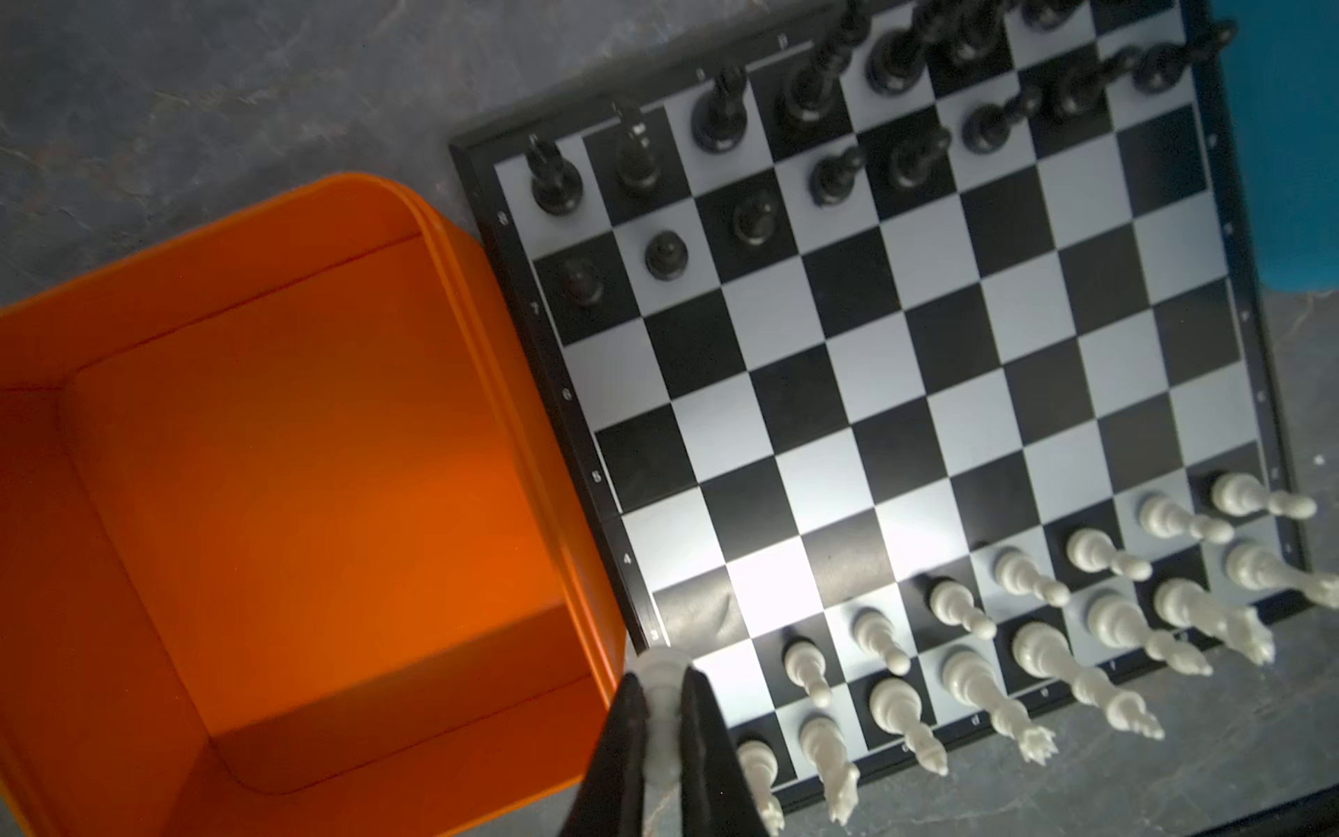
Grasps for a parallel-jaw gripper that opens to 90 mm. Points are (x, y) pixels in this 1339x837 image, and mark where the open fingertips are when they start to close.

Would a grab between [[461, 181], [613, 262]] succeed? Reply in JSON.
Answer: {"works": false, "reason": "slips"}

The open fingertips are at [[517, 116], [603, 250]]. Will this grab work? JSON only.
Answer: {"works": true}

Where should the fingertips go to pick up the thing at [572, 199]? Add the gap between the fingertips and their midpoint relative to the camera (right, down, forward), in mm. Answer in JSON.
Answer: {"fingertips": [[524, 142], [588, 232]], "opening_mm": 34, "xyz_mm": [-37, -76, 162]}

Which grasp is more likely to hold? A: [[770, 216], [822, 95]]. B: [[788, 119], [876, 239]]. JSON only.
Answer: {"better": "B", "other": "slips"}

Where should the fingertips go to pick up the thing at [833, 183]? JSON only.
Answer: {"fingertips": [[802, 139], [863, 220]]}

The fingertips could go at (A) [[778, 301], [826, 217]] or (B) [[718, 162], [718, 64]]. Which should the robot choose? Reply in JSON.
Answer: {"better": "B", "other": "misses"}

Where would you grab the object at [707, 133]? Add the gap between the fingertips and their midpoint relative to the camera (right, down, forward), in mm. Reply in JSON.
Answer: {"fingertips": [[648, 50], [785, 183]], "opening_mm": 62, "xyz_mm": [18, -98, 160]}

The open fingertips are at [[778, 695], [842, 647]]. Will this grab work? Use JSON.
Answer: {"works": true}

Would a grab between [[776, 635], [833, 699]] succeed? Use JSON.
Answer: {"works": true}

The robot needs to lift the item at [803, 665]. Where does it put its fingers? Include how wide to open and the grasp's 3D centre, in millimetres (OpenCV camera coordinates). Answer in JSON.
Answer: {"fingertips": [[768, 685], [842, 640]], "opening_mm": 34, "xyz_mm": [56, 88, 186]}

